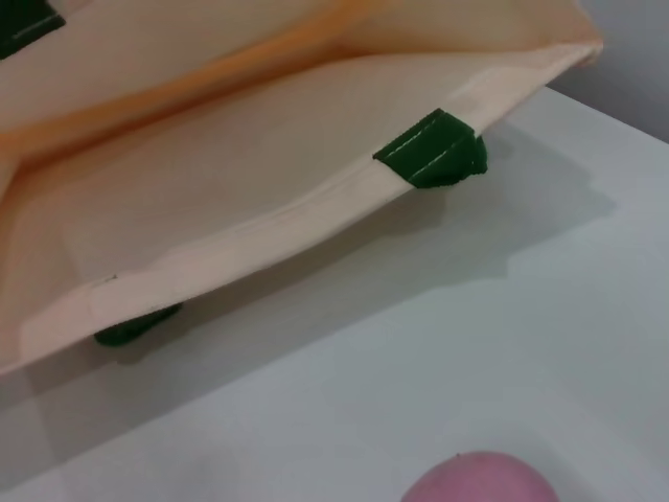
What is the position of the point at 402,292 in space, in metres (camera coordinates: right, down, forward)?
(0.027, 0.018, 0.281)

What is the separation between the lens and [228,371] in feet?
0.860

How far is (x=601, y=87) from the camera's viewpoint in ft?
1.395

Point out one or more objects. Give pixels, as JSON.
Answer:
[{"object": "peach", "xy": [482, 481]}]

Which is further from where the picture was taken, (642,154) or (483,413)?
(642,154)

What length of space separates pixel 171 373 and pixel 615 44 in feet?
1.100

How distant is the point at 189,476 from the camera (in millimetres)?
229

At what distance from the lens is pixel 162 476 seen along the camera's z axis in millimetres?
231

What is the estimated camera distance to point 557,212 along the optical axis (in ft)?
1.003

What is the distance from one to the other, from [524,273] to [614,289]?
0.119 feet

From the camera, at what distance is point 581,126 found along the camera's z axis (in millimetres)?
357

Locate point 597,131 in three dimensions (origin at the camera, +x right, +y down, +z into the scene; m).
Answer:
(0.141, -0.067, 0.351)

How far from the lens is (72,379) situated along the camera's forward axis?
27.0 centimetres

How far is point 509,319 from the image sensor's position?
262 millimetres

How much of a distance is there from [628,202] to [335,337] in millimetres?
157

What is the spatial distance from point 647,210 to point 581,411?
119mm
